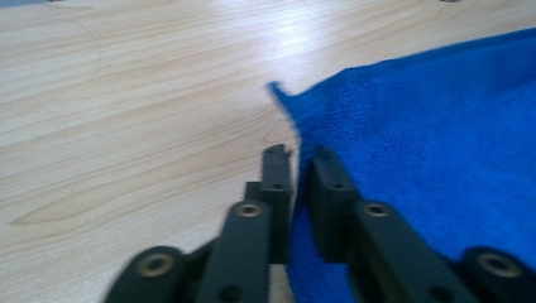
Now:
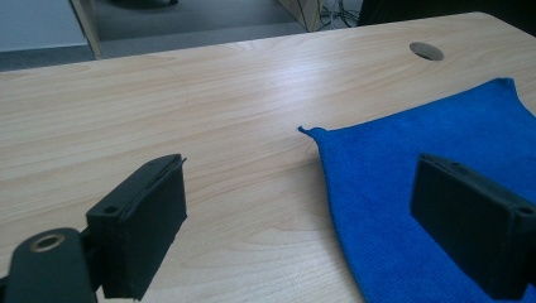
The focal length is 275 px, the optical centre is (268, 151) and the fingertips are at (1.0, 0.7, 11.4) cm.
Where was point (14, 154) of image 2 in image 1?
out of view
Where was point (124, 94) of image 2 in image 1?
[3, 61]
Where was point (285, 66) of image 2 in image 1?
[246, 15]
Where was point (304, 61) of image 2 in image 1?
[273, 7]
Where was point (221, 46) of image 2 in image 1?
out of view
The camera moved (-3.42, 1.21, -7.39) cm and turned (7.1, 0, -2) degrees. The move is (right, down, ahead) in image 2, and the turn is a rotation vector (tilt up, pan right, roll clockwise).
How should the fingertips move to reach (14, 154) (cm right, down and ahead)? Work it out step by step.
Match in image 1: out of view, so can't triangulate
Estimated depth: about 20.1 cm
Right of the camera = (x - centre x) * depth / focal length = (14 - 268) * 20.1 / 275 = -18.6 cm
Down from the camera = (y - centre y) * depth / focal length = (154 - 151) * 20.1 / 275 = 0.2 cm
Offset = (right, down, depth) - fingertips = (-18.6, 0.2, 20.1) - (1.0, 0.7, 11.4) = (-19.6, -0.5, 8.7) cm
Between the fingers? no
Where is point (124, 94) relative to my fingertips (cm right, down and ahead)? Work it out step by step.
Match in image 1: (3, 61)
Lens distortion: small
With the camera's turn undone = (3, 61) rotated by (-7.1, 0, 2) degrees = (15, 89)
Disparity in x = 15 - 124 = -109 px
Pixels from centre = 15 - 268 = -253 px
Depth = (focal length * move right - pixels from centre * move ahead) / disparity = (275 * (-3.42) - (-253) * (-7.39)) / (-109) = (-940.5 - 1869.67) / (-109) = -2810.17 / (-109) = 25.8 cm
Right of the camera: about -13.6 cm
Down from the camera: about -5.5 cm
Offset = (right, down, depth) - fingertips = (-13.6, -5.5, 25.8) - (1.0, 0.7, 11.4) = (-14.6, -6.2, 14.4) cm
Between the fingers? no
